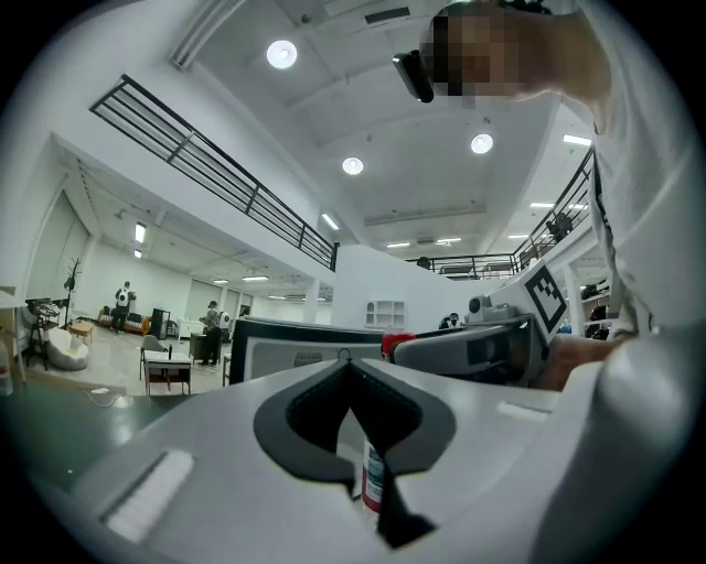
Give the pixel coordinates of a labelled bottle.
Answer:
[373, 480]

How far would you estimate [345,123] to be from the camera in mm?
3467

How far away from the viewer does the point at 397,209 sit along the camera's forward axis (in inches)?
252.31

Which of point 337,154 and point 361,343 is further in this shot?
point 337,154

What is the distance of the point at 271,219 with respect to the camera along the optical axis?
332.1 cm

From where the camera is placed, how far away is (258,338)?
23.5cm

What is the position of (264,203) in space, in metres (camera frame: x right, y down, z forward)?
(-1.763, -1.538, 3.108)

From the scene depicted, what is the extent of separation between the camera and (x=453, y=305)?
3626 mm

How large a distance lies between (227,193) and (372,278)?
12.868 feet

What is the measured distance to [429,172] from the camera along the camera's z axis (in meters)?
4.523

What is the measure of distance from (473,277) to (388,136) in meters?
5.434

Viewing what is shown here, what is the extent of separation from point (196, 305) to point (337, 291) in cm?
530.5

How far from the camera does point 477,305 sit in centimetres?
17.4

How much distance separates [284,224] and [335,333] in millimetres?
3843

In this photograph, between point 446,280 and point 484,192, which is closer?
point 446,280

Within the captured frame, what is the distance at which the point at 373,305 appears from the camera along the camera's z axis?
4.331 m

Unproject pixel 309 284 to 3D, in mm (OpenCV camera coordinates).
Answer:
(-1047, 227, 4391)
